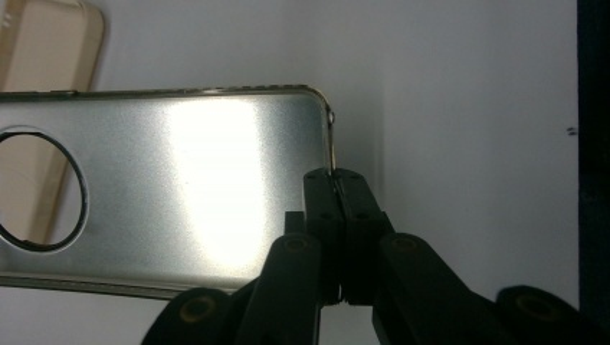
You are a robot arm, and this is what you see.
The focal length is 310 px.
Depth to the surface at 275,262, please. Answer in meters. approximately 0.062 metres
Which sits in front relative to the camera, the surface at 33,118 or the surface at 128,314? the surface at 33,118
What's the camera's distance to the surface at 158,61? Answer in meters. approximately 0.173 metres
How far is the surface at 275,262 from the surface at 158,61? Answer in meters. approximately 0.155 metres
